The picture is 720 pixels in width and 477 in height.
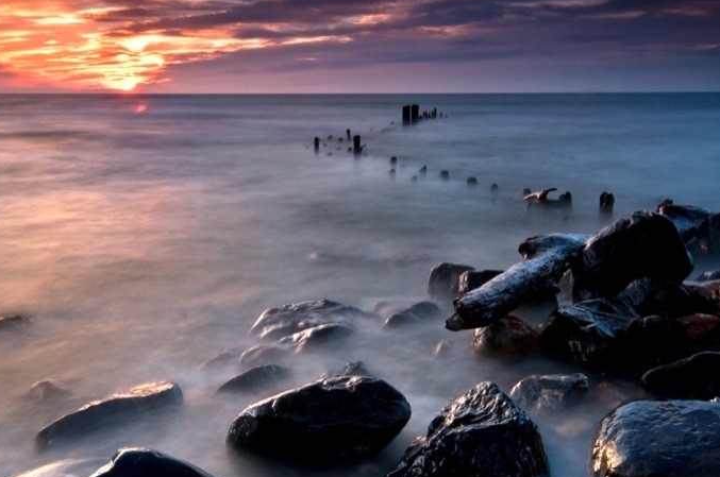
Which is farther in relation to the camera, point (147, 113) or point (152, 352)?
point (147, 113)

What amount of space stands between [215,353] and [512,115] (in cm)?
5392

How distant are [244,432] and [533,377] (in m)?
2.13

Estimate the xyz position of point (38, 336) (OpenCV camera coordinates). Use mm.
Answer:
(-3252, 993, 6758)

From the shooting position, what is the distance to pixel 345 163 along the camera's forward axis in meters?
21.5

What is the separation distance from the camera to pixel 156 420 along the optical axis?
4740 millimetres

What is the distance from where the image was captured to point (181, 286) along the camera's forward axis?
333 inches

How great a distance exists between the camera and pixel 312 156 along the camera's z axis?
2403 cm

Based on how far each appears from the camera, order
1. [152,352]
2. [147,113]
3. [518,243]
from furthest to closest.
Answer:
[147,113]
[518,243]
[152,352]

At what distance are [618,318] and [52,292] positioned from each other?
21.4 ft

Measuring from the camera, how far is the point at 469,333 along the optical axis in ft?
20.0

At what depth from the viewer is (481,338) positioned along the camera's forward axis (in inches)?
228

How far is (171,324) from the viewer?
7018 mm

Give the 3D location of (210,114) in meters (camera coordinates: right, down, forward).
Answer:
(-14.39, -11.94, 64.44)

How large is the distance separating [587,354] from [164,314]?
4474mm

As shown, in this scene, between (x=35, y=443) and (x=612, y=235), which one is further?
(x=612, y=235)

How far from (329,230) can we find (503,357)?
20.5 ft

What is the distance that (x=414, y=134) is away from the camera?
113ft

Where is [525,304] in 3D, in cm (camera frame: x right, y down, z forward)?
(165, 66, 664)

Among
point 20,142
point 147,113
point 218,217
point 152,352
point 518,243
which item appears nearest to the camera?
point 152,352

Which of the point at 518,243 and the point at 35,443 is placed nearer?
the point at 35,443

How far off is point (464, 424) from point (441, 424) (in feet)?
0.59

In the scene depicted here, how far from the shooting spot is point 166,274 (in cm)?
900
